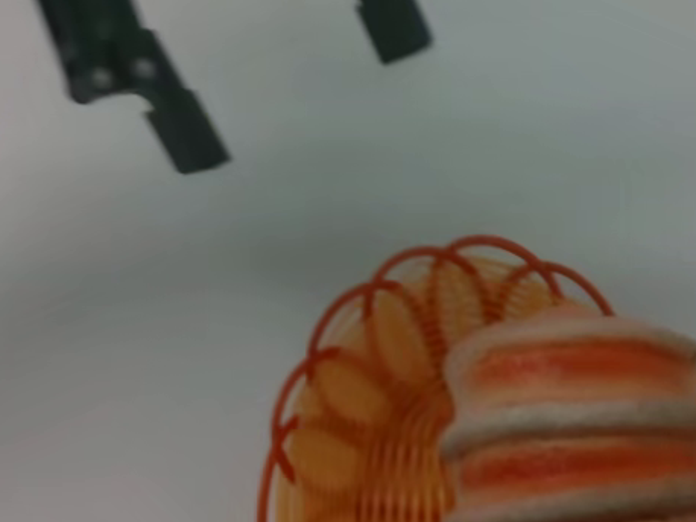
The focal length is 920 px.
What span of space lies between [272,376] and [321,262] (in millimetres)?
47

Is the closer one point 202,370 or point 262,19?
point 202,370

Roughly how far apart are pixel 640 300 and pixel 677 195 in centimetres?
5.0

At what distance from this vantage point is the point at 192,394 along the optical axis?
31.7cm

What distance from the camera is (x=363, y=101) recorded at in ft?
1.218

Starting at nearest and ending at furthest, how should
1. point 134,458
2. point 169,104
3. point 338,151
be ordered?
point 169,104
point 134,458
point 338,151

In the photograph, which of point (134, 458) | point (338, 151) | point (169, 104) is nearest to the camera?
point (169, 104)

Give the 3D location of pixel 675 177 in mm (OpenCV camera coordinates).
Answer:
(129, -33, 357)

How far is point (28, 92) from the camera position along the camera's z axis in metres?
0.371

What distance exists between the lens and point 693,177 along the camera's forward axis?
14.06 inches

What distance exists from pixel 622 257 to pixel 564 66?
0.090 m

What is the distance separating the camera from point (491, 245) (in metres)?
0.320

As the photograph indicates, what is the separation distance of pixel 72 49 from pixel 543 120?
0.733 feet

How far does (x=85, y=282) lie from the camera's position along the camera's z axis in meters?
0.335

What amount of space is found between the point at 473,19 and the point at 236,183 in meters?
0.126

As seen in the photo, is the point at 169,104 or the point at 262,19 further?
the point at 262,19

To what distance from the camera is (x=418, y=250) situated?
1.015 ft

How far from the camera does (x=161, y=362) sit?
32.2 centimetres

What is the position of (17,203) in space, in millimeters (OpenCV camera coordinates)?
(-120, -21, 349)

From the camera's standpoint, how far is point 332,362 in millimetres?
284

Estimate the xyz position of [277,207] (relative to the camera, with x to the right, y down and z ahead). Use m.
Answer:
(-0.027, -0.020, 0.349)

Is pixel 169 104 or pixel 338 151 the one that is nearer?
pixel 169 104

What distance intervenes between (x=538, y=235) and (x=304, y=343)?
9.8 centimetres
